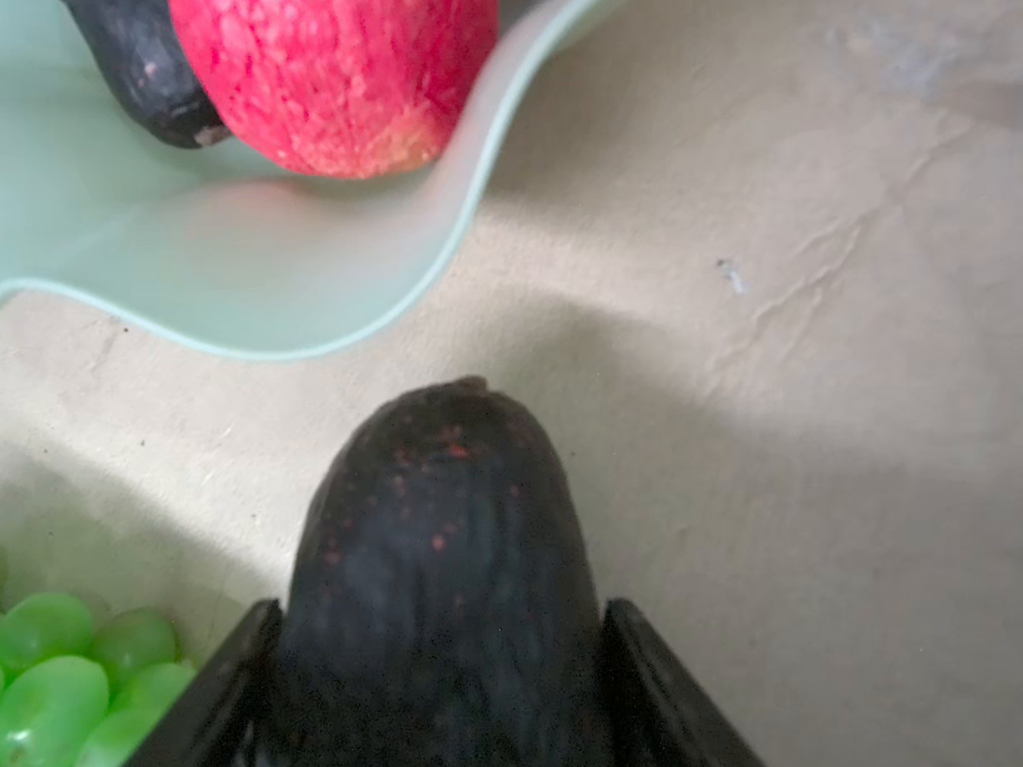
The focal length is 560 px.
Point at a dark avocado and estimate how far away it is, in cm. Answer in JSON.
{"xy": [432, 714], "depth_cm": 6.6}
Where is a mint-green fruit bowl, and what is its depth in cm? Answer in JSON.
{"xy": [9, 189], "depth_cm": 11.0}
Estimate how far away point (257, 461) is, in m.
0.138
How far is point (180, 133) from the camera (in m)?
0.126
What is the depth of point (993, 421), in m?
0.091
